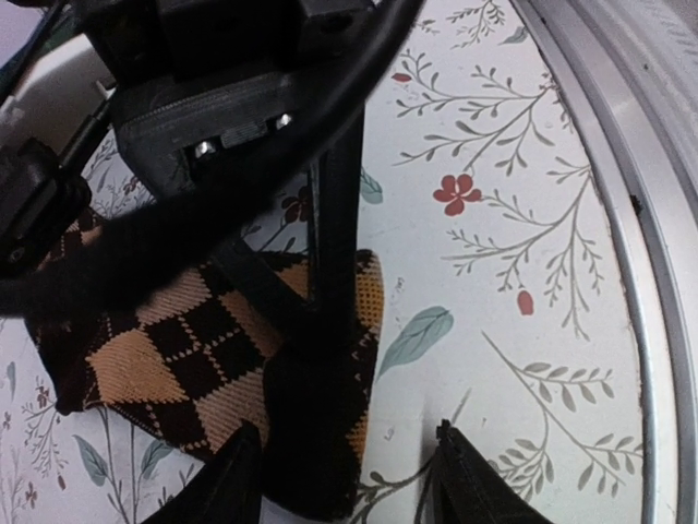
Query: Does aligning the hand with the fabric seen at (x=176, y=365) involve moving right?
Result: No
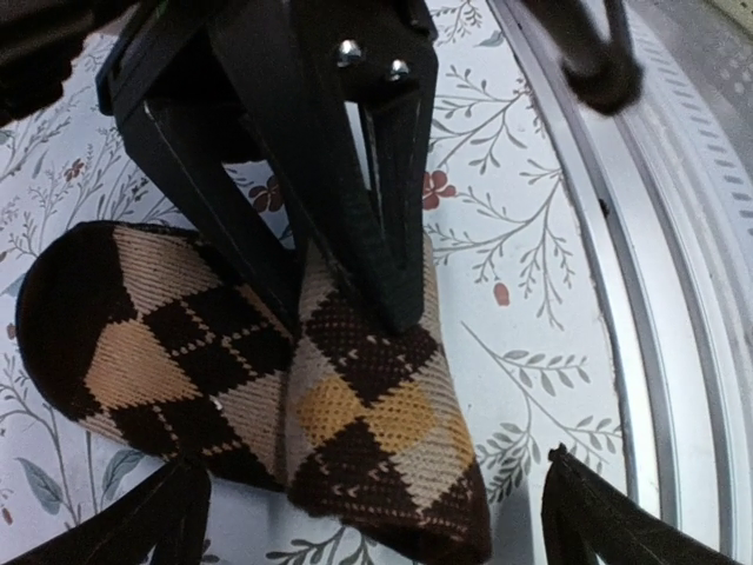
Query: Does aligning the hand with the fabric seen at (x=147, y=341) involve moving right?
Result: No
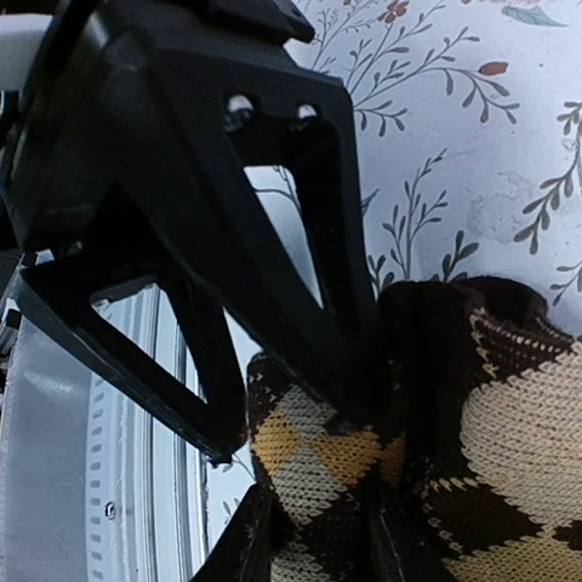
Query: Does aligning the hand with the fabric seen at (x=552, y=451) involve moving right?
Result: Yes
